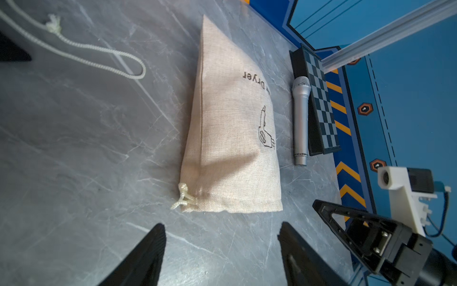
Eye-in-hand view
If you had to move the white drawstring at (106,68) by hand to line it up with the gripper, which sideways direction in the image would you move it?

right

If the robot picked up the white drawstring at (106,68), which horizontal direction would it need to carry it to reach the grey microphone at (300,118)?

right

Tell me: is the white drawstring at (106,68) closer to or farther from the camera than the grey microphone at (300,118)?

closer

